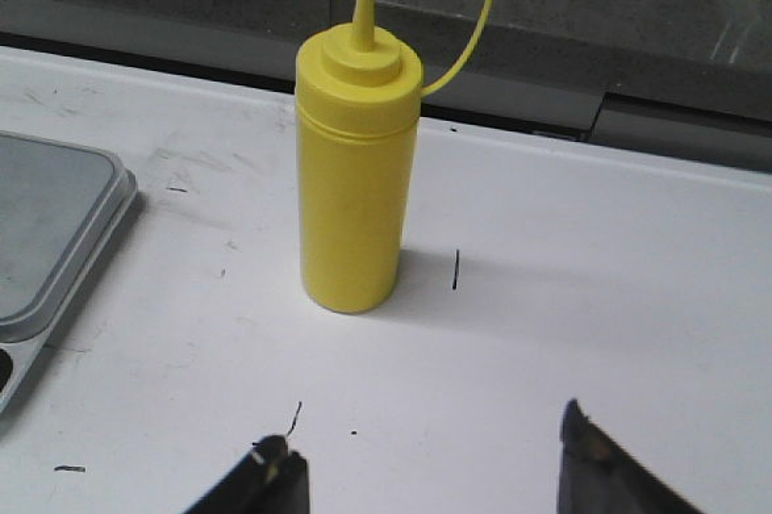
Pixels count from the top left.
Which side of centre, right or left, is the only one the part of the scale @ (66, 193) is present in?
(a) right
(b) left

b

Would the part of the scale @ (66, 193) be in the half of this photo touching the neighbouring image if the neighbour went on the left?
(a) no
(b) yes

b

